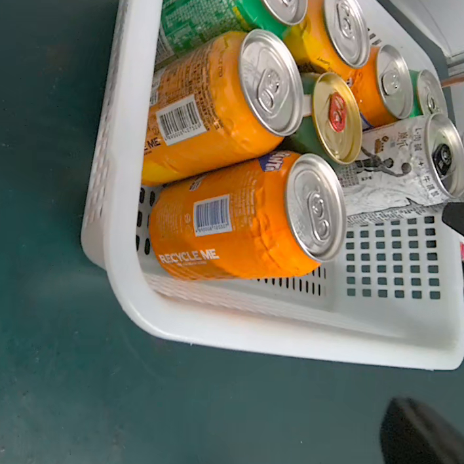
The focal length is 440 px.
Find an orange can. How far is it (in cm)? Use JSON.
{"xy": [251, 221], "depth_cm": 22.5}
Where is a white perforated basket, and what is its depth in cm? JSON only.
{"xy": [377, 308], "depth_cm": 39.2}
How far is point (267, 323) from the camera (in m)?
0.217
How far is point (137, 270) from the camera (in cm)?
17.4
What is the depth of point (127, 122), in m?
0.184
